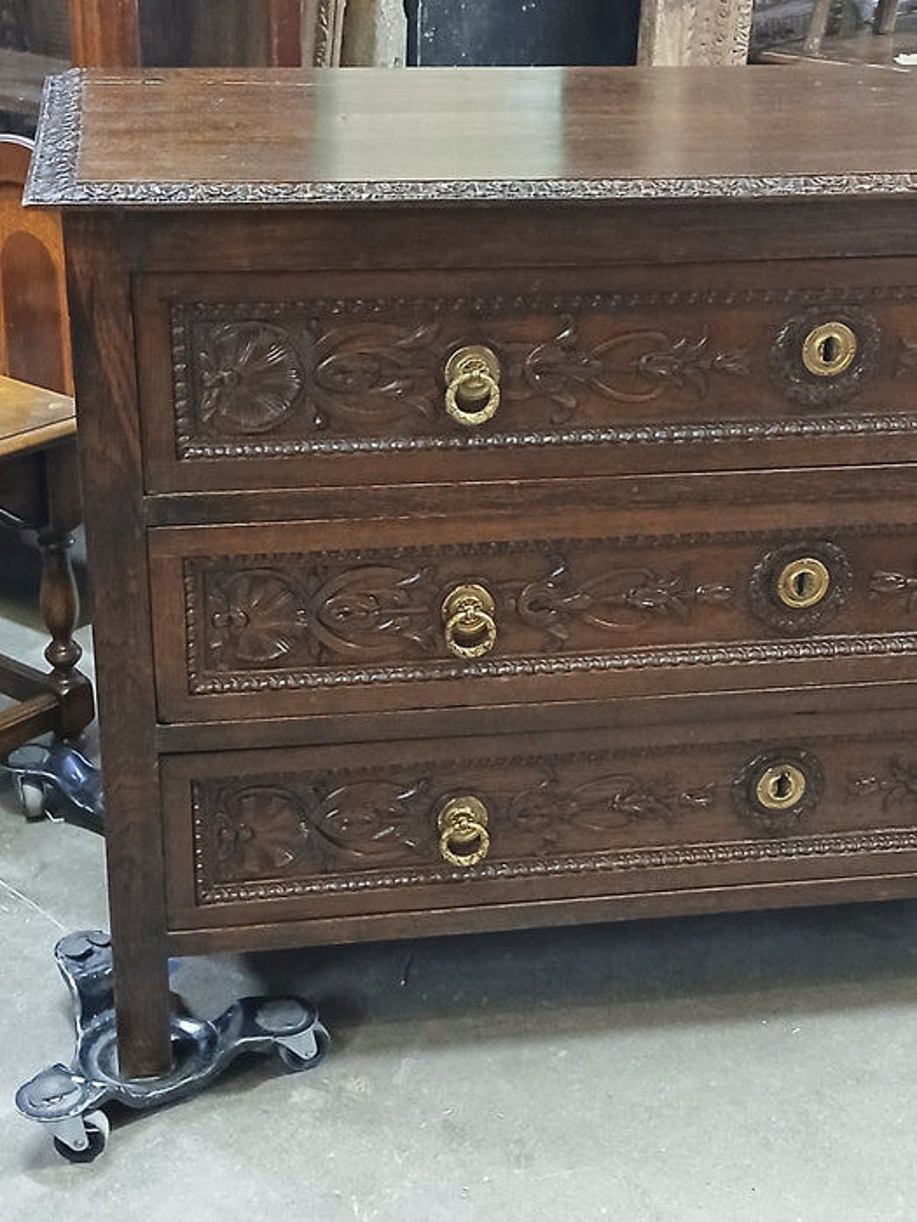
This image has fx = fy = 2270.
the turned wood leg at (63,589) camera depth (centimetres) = 258.3
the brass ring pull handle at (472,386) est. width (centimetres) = 4.3
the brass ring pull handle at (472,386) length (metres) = 0.067
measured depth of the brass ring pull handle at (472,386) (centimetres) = 188.0
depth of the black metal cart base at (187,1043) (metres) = 2.135
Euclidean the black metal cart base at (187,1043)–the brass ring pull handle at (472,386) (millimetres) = 698
